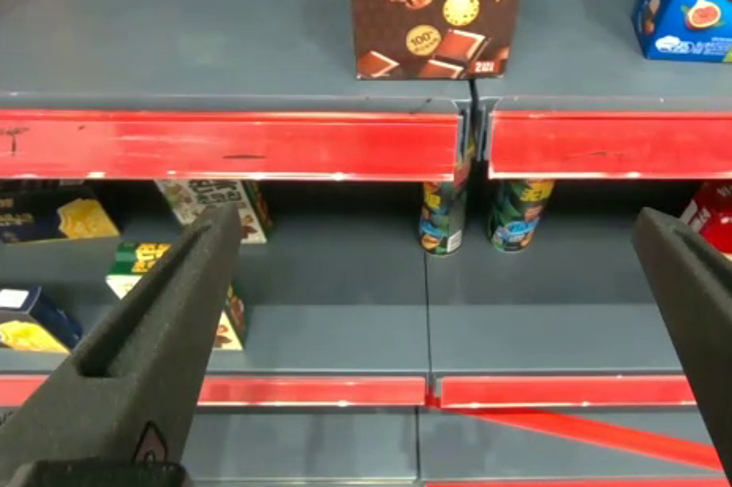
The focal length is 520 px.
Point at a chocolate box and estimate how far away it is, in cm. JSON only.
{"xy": [435, 0], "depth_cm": 27.9}
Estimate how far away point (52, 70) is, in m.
0.313
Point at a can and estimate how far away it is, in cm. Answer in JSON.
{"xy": [520, 198], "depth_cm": 62.0}
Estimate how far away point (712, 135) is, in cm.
30.3
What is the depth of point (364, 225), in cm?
71.7
